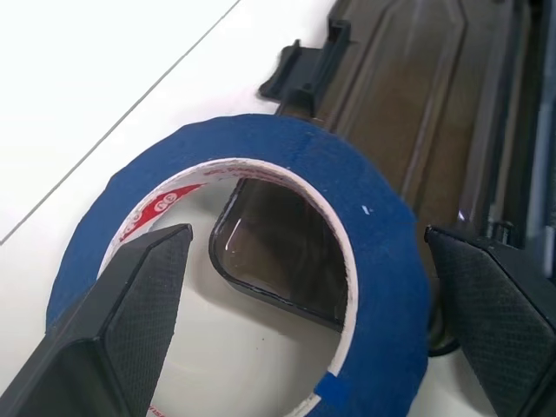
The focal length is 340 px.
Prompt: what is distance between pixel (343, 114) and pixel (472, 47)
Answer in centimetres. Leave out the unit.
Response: 6.8

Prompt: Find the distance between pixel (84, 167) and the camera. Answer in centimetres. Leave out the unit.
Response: 15.5

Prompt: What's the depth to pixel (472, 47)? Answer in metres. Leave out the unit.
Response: 0.150

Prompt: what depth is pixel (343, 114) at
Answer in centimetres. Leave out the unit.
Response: 14.2

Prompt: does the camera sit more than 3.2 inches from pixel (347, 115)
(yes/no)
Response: Yes.

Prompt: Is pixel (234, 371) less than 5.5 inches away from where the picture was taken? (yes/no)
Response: Yes.

